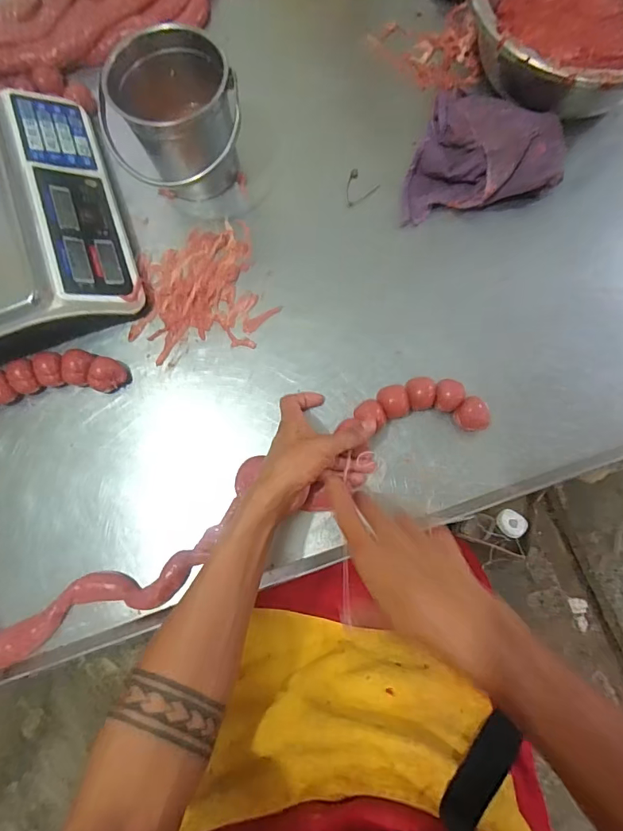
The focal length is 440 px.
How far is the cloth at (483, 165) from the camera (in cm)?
56.3
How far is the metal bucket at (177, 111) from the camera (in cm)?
53.7
